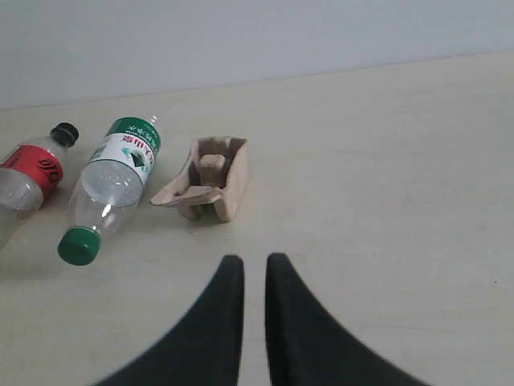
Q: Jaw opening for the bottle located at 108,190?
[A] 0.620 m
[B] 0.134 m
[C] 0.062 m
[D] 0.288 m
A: C
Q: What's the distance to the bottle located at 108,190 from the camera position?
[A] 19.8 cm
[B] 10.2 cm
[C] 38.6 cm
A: C
